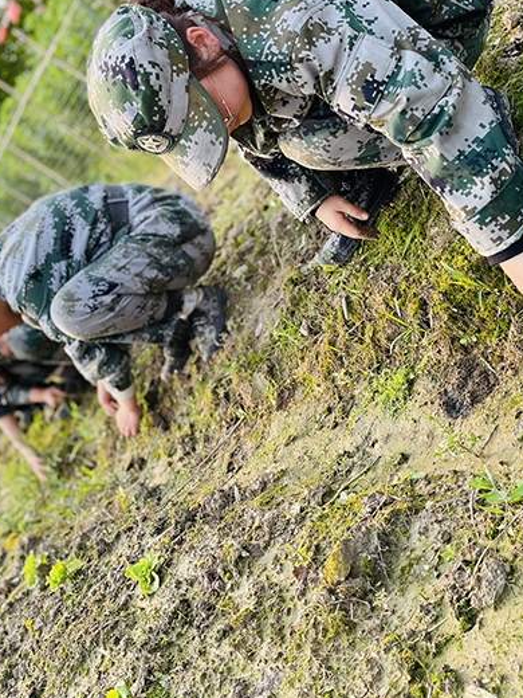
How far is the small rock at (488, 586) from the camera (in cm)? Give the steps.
Endpoints: (496, 557), (482, 609)
Physical span ≈ 11.5 cm
Span in pixels = √((496 - 482)² + (609 - 557)²) = 54 px
Focal length ≈ 740 px
Distance from the camera = focal length · physical span / span in pixels = 740 · 11.5 / 54 = 157.6 cm
